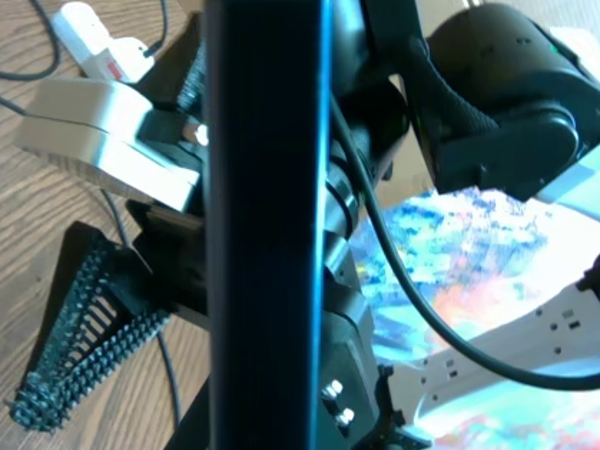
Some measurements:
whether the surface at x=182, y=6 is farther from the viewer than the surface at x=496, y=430 No.
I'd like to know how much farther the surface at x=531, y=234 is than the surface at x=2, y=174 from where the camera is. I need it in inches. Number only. 26.5
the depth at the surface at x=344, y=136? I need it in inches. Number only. 7.7
